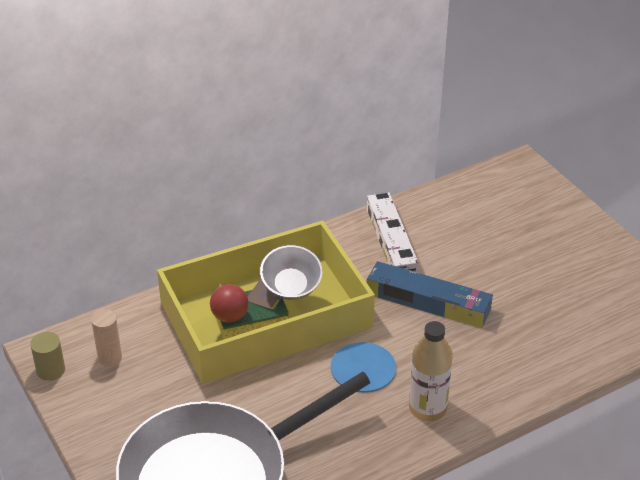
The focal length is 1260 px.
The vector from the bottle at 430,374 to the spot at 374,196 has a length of 0.50 metres.
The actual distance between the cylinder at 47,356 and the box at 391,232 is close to 0.63 metres.
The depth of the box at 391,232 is 2.20 metres.
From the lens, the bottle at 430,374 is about 1.86 metres away.
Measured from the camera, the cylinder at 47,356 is 1.95 metres away.
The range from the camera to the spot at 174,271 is 2.08 metres.
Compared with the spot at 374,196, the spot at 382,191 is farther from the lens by 0.51 metres.
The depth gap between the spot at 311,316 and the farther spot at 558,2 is 2.45 metres.
